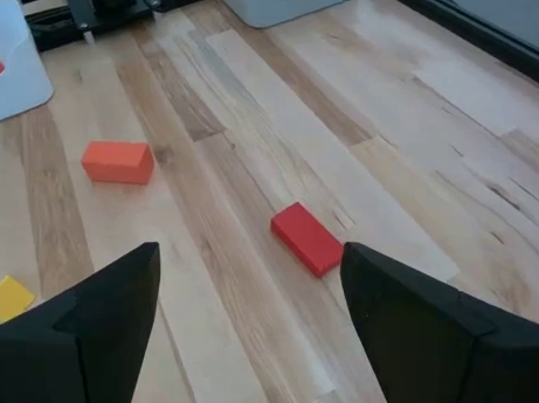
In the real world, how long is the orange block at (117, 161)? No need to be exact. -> 7 cm
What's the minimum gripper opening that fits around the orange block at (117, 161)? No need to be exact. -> 4 cm
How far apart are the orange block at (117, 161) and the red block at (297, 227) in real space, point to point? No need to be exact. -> 18 cm
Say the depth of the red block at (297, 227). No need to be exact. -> 31 cm
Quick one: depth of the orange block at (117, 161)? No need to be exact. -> 36 cm
